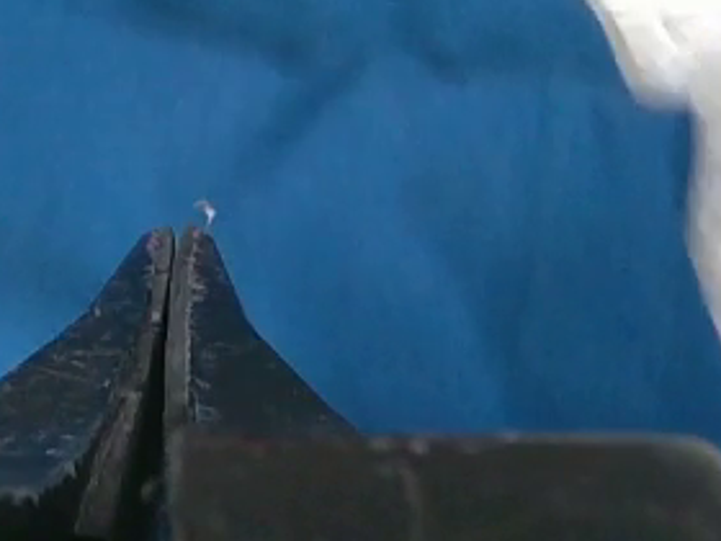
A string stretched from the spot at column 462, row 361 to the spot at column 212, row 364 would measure 12.2 centimeters.
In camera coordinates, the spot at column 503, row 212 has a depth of 19.9 centimeters.
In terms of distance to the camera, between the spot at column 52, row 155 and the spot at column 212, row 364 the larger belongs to the spot at column 52, row 155.
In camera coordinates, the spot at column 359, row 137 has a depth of 19.7 centimeters.
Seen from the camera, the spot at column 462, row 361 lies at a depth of 21.1 centimeters.
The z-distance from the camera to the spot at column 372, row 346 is 21.3 centimeters.
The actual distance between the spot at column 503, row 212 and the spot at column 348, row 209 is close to 3.0 centimeters.
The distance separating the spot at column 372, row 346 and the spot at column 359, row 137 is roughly 4.4 centimeters.
